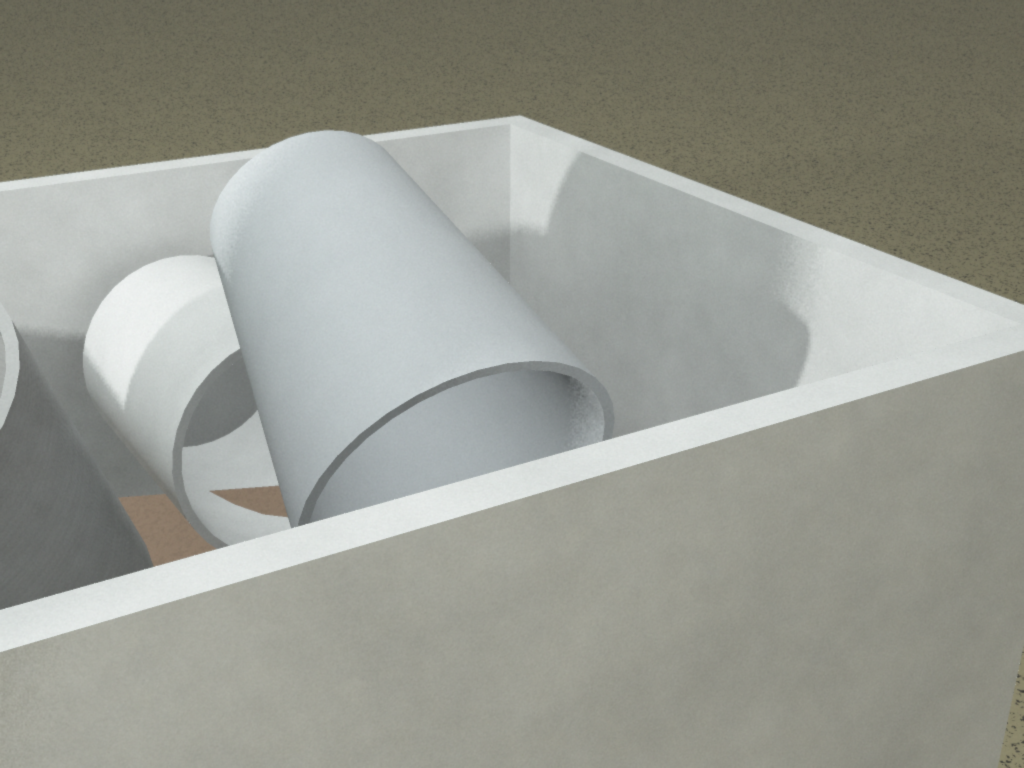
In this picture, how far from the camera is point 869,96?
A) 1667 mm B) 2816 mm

A

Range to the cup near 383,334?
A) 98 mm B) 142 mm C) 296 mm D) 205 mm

C

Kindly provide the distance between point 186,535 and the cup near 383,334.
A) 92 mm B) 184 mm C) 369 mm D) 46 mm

B

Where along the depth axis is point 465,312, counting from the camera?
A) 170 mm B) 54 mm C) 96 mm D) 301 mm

D

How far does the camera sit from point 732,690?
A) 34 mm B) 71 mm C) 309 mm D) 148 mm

C

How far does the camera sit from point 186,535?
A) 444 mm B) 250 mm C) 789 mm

A

